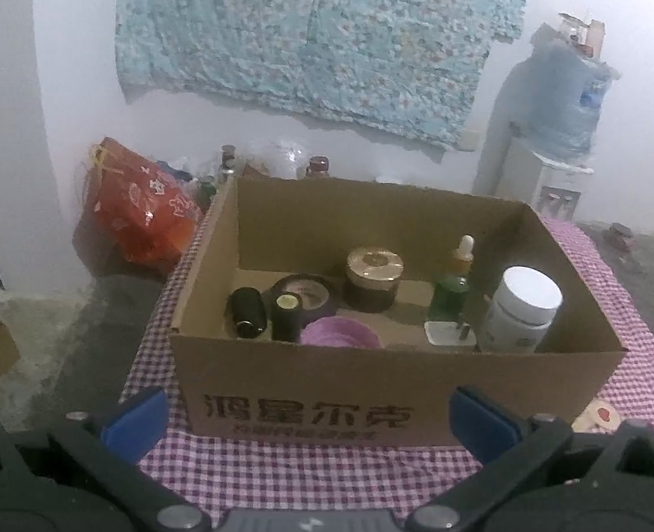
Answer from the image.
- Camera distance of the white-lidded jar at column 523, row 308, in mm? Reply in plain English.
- In this image, the depth of the white-lidded jar at column 523, row 308 is roughly 302 mm.
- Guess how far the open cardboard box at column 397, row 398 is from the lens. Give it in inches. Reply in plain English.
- The open cardboard box at column 397, row 398 appears at a camera distance of 10.7 in.
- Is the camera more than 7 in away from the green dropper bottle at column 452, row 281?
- yes
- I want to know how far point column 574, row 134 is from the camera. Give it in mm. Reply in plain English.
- The estimated depth of point column 574, row 134 from the camera is 1276 mm.
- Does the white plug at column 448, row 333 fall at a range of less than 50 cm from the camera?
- yes
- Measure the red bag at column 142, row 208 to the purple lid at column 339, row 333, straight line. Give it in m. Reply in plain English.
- The estimated distance from the purple lid at column 339, row 333 to the red bag at column 142, row 208 is 0.767 m.
